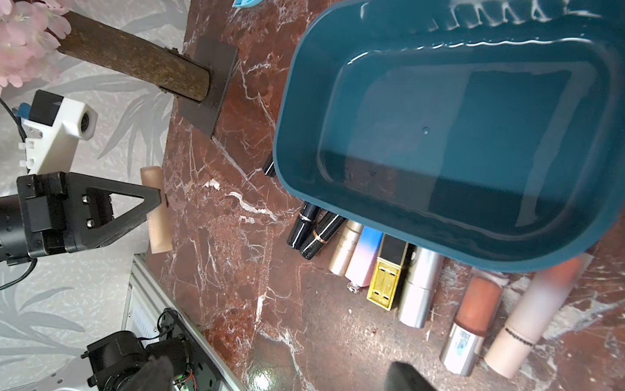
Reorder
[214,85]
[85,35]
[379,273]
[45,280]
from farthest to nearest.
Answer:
[45,280] → [214,85] → [85,35] → [379,273]

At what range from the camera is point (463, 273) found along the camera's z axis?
0.252 meters

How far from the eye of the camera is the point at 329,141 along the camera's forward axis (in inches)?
13.28

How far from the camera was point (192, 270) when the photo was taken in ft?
1.663

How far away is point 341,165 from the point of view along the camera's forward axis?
0.324 metres

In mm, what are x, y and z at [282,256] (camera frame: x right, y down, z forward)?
(-41, 74, 375)

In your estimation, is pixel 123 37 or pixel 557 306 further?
pixel 123 37

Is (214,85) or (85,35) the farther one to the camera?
(214,85)

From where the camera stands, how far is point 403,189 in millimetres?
282

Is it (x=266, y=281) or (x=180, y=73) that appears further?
(x=180, y=73)

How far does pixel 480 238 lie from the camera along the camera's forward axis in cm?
23.5

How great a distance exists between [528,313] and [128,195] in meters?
0.328

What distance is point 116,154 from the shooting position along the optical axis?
0.609 meters

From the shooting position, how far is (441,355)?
240 mm

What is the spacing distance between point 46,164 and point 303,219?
0.258 metres

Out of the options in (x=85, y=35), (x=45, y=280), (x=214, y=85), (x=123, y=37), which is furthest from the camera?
(x=45, y=280)

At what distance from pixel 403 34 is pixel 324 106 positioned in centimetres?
9.8

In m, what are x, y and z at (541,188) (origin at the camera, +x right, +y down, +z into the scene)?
(0.156, -0.004, 0.226)

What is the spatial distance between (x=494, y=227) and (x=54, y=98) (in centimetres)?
39.6

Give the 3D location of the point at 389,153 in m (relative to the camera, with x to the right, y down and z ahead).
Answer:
(0.072, -0.037, 0.295)

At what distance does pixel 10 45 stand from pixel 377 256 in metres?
0.434

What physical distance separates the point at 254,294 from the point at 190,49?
469 mm

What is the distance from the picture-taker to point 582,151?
21.5 cm
